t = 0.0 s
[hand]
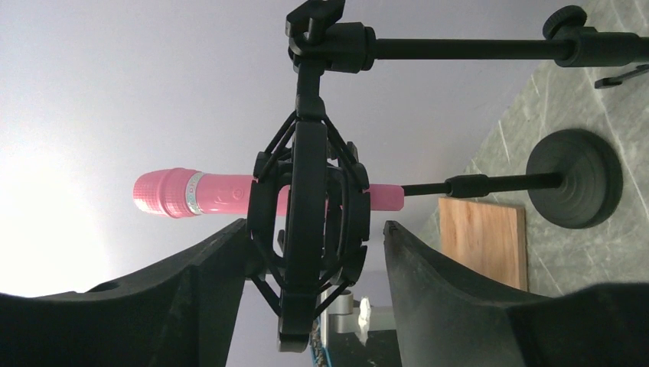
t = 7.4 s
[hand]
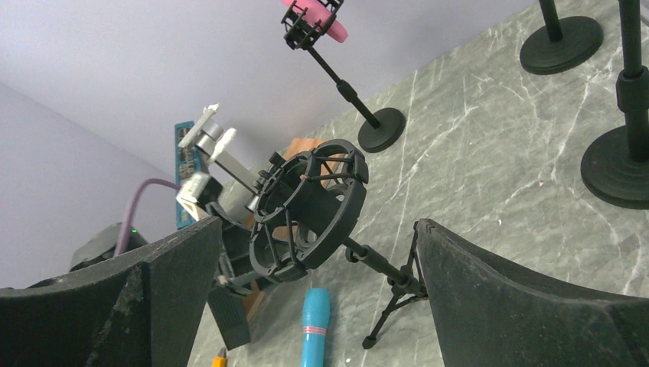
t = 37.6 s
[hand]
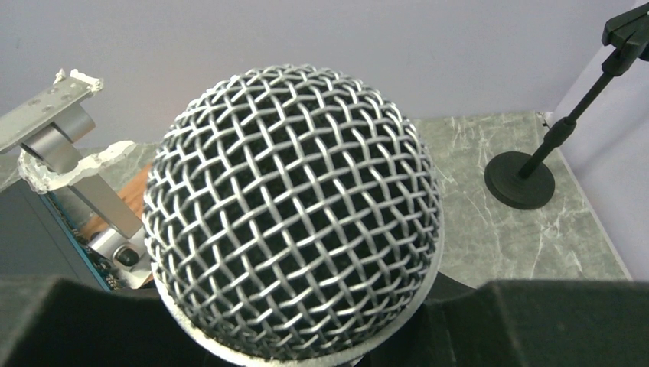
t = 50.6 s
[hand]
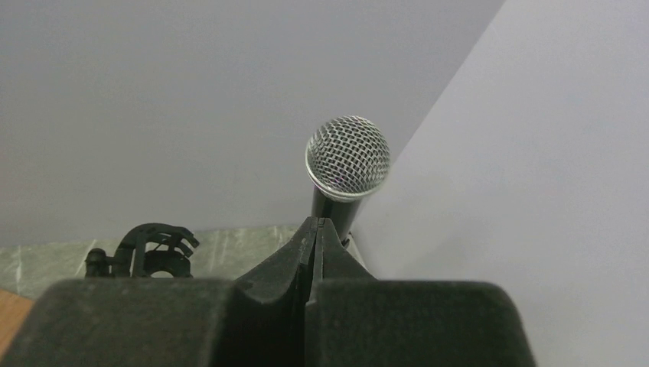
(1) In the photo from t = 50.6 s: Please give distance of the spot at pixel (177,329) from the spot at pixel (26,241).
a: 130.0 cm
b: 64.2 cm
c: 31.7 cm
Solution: b
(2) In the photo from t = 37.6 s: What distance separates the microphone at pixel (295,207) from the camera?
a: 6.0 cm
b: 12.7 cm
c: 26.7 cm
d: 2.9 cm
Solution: a
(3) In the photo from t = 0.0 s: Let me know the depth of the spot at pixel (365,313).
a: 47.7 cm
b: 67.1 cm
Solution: a
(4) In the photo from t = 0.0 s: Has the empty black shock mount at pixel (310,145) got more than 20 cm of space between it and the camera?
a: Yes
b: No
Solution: b
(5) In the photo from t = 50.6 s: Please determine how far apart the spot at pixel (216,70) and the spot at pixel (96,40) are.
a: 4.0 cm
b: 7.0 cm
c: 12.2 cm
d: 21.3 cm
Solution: c
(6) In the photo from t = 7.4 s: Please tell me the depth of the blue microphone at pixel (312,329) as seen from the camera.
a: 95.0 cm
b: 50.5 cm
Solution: b
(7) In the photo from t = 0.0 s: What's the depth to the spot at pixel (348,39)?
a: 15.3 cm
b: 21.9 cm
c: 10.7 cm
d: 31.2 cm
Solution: a
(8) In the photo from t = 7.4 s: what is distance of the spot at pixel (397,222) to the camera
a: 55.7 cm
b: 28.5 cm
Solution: a
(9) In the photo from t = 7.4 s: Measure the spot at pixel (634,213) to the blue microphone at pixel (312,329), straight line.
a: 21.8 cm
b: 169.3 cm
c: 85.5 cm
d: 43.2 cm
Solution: d
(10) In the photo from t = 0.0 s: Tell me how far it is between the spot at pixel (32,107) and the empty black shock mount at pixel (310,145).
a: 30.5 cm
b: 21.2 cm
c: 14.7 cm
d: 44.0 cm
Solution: d
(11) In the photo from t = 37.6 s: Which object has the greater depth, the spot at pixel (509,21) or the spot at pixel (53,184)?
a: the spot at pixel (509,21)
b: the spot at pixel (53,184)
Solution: a
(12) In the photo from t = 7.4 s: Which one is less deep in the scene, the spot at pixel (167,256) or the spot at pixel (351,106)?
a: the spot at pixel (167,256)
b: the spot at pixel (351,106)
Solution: a
